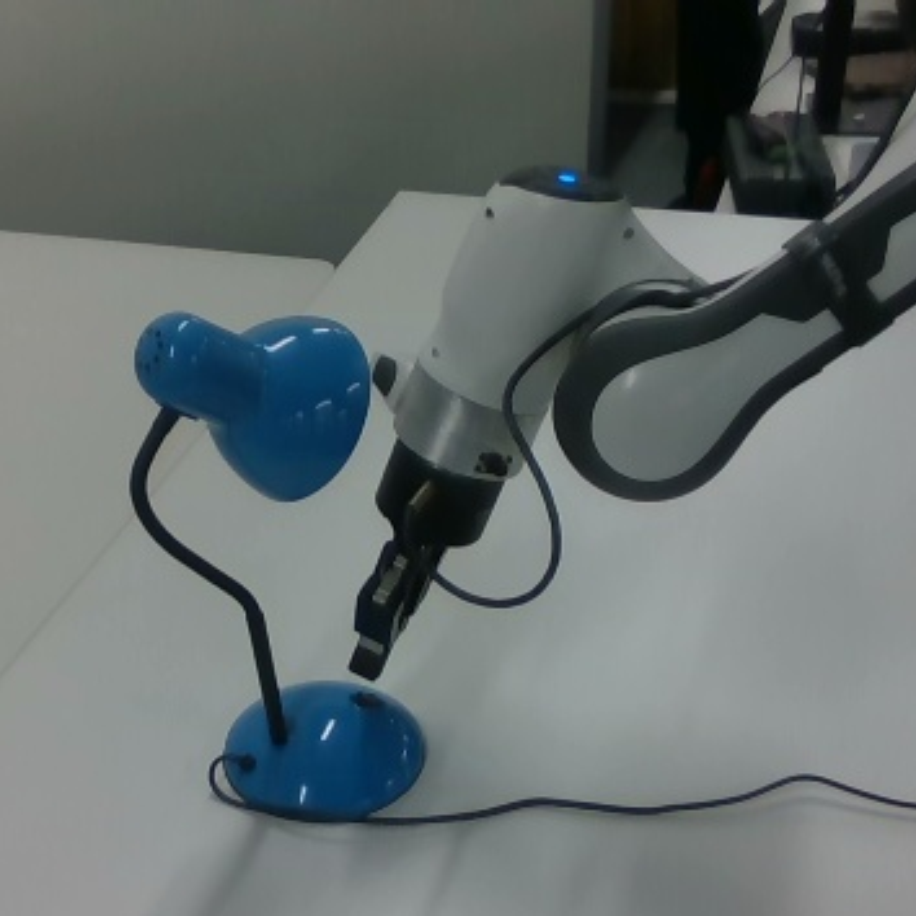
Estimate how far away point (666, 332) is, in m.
0.821
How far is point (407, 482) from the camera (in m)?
0.975
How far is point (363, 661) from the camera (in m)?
1.064
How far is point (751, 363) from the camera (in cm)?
81.4
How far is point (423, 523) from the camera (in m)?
0.980
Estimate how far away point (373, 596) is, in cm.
99.0
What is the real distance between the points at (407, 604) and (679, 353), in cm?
27.9
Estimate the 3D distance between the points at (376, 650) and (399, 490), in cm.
12.7
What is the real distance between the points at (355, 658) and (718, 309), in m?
0.359
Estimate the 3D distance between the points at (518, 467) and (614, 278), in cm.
13.0
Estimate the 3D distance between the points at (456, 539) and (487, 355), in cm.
12.6
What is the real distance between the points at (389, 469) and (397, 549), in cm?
5.1
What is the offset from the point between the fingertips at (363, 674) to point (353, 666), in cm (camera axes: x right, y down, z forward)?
-0.8, -0.6, -1.6
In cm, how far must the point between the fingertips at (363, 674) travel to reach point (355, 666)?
1.8
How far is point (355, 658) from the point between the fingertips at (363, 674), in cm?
2.3
